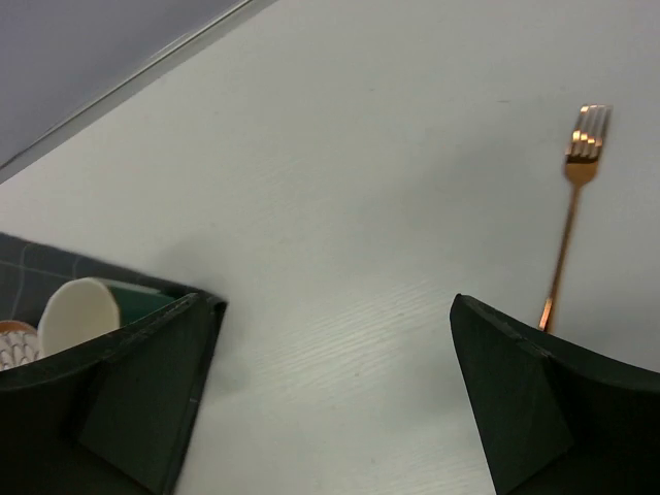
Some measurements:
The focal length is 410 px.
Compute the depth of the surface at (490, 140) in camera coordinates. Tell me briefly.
The camera is 34.2 cm from the surface at (490, 140).

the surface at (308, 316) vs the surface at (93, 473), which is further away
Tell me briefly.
That would be the surface at (308, 316).

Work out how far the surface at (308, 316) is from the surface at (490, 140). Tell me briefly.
About 21.9 cm, straight-line.

